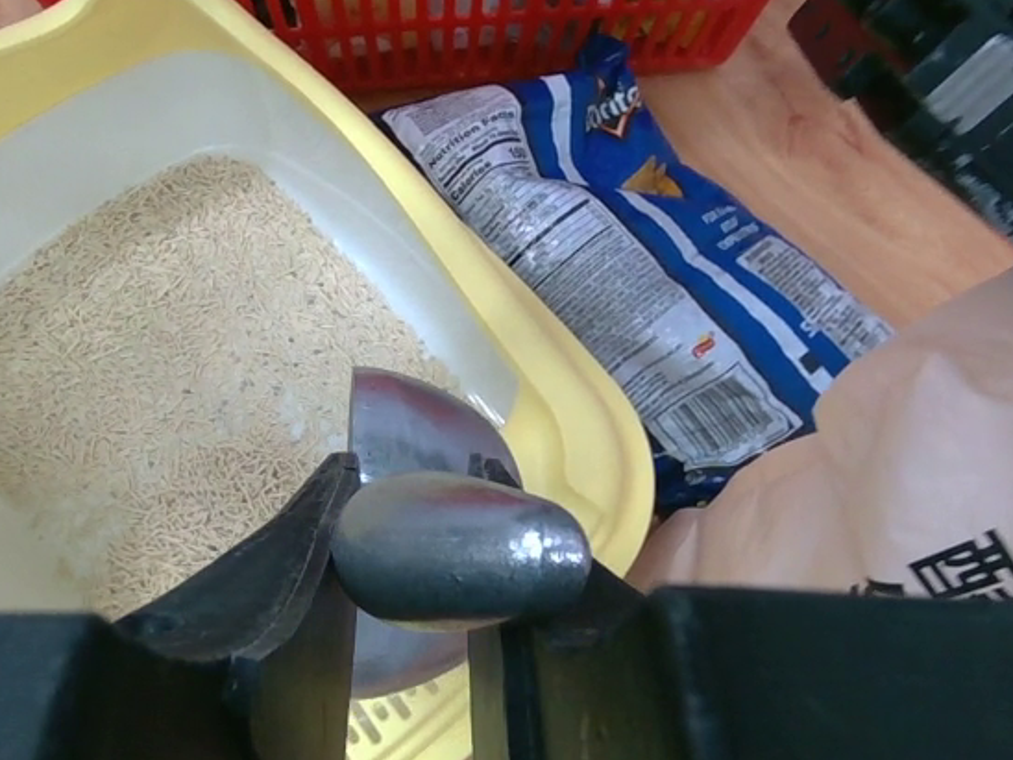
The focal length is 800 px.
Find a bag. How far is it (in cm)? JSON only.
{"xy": [989, 481], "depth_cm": 16.7}
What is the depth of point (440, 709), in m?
0.28
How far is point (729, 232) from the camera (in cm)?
41.0
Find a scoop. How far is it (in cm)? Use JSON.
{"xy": [463, 555], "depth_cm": 8.3}
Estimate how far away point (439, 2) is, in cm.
42.0
